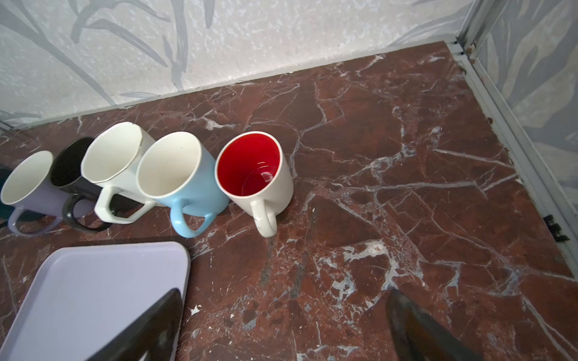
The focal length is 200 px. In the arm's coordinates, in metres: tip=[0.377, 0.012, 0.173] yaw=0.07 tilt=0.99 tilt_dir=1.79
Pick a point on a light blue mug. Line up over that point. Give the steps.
Light blue mug: at (175, 172)
Going straight down, the gripper lands at: (315, 301)
Error right in the picture ≈ -0.172 m
Error up in the picture ≈ 0.142 m
Picture right, in the arm's axes = (cos(yaw), sin(yaw)) = (cos(0.07), sin(0.07)) = (0.998, 0.070)
Picture up, in the arm's axes = (-sin(yaw), cos(yaw)) = (-0.070, 0.998)
Move = error right × picture right + error up × picture up = -0.172 × (0.998, 0.070) + 0.142 × (-0.070, 0.998) = (-0.182, 0.130) m
New position = tip + move = (0.377, 0.012) + (-0.182, 0.130) = (0.195, 0.142) m
Length of the move = √((-0.182)² + 0.130²) = 0.224 m
Lined up to begin with (within 0.02 m)? 0.224 ≥ 0.02, so no
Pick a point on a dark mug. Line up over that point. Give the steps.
Dark mug: at (65, 177)
Going straight down, the gripper lands at: (315, 301)
Error right in the picture ≈ -0.352 m
Error up in the picture ≈ 0.149 m
Picture right, in the arm's axes = (cos(yaw), sin(yaw)) = (cos(0.07), sin(0.07)) = (0.998, 0.070)
Picture up, in the arm's axes = (-sin(yaw), cos(yaw)) = (-0.070, 0.998)
Move = error right × picture right + error up × picture up = -0.352 × (0.998, 0.070) + 0.149 × (-0.070, 0.998) = (-0.362, 0.124) m
New position = tip + move = (0.377, 0.012) + (-0.362, 0.124) = (0.015, 0.136) m
Length of the move = √((-0.362)² + 0.124²) = 0.383 m
Lined up to begin with (within 0.02 m)? 0.383 ≥ 0.02, so no
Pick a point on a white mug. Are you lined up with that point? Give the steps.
White mug: at (251, 169)
Going straight down, the gripper lands at: (315, 301)
Error right in the picture ≈ -0.079 m
Error up in the picture ≈ 0.159 m
Picture right, in the arm's axes = (cos(yaw), sin(yaw)) = (cos(0.07), sin(0.07)) = (0.998, 0.070)
Picture up, in the arm's axes = (-sin(yaw), cos(yaw)) = (-0.070, 0.998)
Move = error right × picture right + error up × picture up = -0.079 × (0.998, 0.070) + 0.159 × (-0.070, 0.998) = (-0.090, 0.153) m
New position = tip + move = (0.377, 0.012) + (-0.090, 0.153) = (0.287, 0.165) m
Length of the move = √((-0.090)² + 0.153²) = 0.178 m
Lined up (within 0.02 m)? 0.178 ≥ 0.02, so no
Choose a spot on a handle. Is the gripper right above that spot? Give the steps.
Handle: at (263, 216)
Going straight down, the gripper lands at: (315, 301)
Error right in the picture ≈ -0.045 m
Error up in the picture ≈ 0.076 m
Picture right, in the arm's axes = (cos(yaw), sin(yaw)) = (cos(0.07), sin(0.07)) = (0.998, 0.070)
Picture up, in the arm's axes = (-sin(yaw), cos(yaw)) = (-0.070, 0.998)
Move = error right × picture right + error up × picture up = -0.045 × (0.998, 0.070) + 0.076 × (-0.070, 0.998) = (-0.050, 0.073) m
New position = tip + move = (0.377, 0.012) + (-0.050, 0.073) = (0.327, 0.085) m
Length of the move = √((-0.050)² + 0.073²) = 0.088 m
Lined up (within 0.02 m)? 0.088 ≥ 0.02, so no
